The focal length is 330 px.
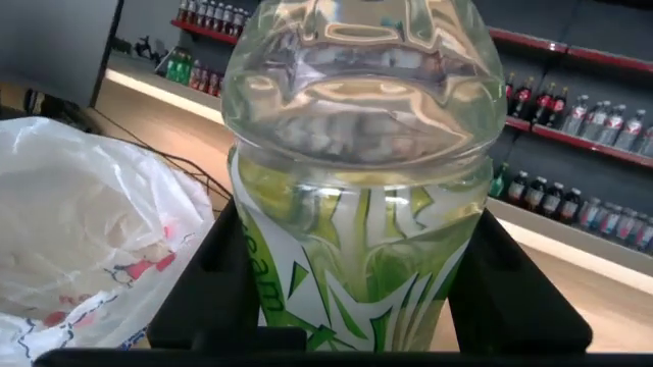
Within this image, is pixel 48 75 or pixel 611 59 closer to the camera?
pixel 48 75

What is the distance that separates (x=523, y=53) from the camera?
5.545ft

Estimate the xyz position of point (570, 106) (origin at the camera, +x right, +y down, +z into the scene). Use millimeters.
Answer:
(1217, -383, 1616)

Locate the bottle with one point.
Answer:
(363,204)

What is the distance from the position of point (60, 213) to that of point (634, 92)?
215.8cm

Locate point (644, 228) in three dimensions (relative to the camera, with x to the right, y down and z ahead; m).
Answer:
(1.570, 0.220, 1.608)

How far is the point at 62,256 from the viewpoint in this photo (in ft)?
1.22

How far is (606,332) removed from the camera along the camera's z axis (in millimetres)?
477

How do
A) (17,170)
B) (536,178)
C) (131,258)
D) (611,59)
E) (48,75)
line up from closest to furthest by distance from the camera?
(17,170), (131,258), (48,75), (611,59), (536,178)

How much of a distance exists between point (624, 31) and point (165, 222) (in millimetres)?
2264

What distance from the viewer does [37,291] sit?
12.86 inches

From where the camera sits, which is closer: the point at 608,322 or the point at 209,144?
the point at 608,322

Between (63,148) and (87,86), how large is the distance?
0.37 meters

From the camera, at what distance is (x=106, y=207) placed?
0.40m

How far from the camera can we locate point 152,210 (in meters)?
0.39

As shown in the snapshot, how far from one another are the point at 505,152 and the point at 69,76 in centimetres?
202.4

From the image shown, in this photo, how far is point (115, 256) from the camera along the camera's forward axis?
402mm

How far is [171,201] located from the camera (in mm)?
383
